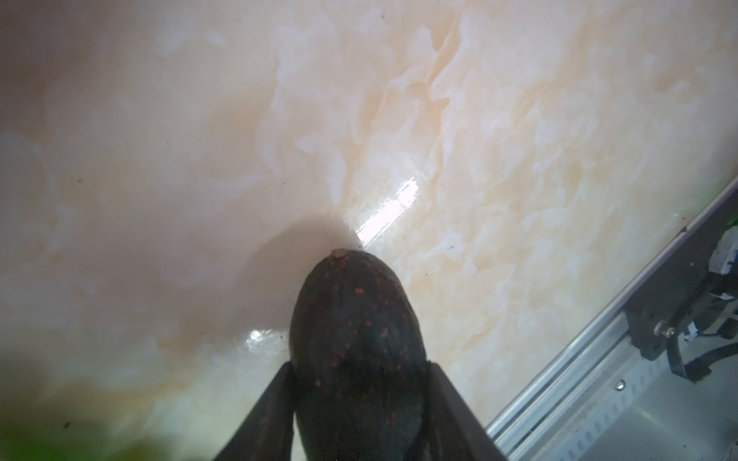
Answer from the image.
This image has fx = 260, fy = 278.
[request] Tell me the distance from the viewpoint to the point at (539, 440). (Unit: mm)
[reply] 206 mm
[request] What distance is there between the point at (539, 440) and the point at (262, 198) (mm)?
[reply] 270 mm
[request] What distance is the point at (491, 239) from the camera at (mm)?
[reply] 136 mm
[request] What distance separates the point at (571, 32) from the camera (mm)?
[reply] 118 mm
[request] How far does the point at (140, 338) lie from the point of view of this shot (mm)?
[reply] 94 mm
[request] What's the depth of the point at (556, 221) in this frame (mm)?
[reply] 148 mm
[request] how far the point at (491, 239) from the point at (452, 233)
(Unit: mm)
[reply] 26 mm
